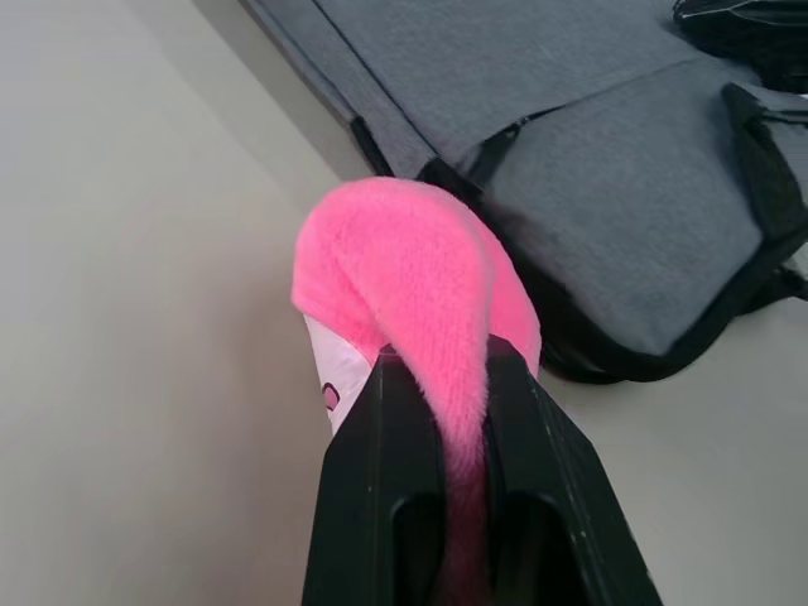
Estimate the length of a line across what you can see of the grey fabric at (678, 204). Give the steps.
Physical size: about 8.4 cm
Opposite edges: (571, 104), (743, 264)
Apparent size = sqrt((743 - 571)^2 + (264 - 104)^2) = 235 px
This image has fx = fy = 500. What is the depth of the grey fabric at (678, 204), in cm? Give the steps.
Distance from the camera = focal length * physical size / apparent size = 500 * 8.4 / 235 = 17.9 cm
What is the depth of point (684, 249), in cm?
17.0
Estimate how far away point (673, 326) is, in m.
0.153
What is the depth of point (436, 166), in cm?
15.7
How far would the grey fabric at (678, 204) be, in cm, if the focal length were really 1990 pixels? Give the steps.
Distance from the camera = focal length * physical size / apparent size = 1990 * 8.4 / 235 = 71.1 cm
